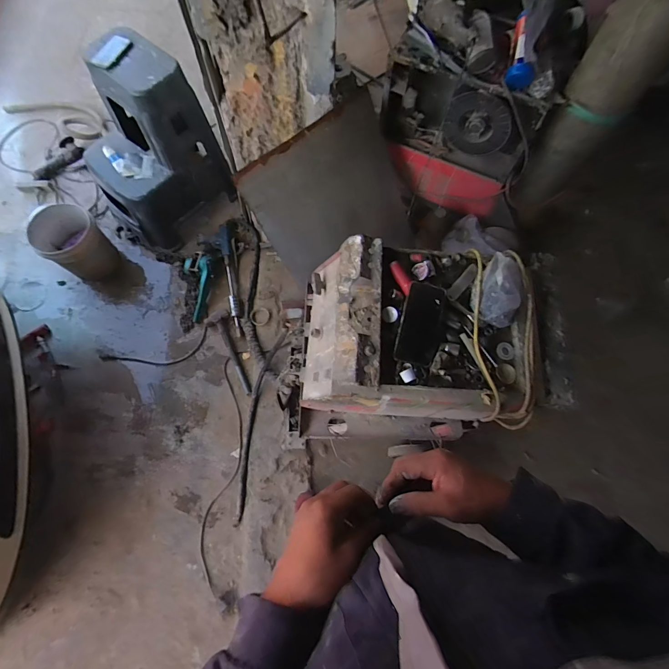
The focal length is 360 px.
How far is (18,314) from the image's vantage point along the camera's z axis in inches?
64.42

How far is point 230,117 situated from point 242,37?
9.89 inches

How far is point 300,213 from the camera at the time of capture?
1.29 m

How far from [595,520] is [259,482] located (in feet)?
4.06

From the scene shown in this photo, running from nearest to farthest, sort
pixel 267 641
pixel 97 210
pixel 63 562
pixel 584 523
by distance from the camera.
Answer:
pixel 267 641, pixel 584 523, pixel 63 562, pixel 97 210

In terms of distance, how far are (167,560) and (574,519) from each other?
1431 millimetres

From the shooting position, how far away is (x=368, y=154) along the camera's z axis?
4.070ft

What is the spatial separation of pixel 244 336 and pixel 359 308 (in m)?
0.93

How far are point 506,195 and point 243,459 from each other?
1531 mm

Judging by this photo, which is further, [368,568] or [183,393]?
[183,393]

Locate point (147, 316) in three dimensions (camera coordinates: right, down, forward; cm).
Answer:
(-85.2, -8.0, 165.0)

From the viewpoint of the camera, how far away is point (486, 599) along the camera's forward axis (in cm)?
26.5

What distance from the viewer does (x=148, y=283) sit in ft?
5.57

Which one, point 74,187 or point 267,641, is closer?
point 267,641

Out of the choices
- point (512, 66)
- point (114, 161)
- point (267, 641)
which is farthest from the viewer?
point (114, 161)

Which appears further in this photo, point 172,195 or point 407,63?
point 172,195

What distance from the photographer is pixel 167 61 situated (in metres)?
1.30

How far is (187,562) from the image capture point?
4.386 feet

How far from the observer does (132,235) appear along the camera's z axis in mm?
1772

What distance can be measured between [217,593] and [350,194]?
149.5cm

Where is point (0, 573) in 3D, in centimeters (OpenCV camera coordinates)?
(-95.1, 68.1, 103.3)

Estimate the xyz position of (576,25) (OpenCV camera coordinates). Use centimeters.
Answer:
(81.5, -104.3, 122.3)

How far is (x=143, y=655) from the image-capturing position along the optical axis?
1.25m
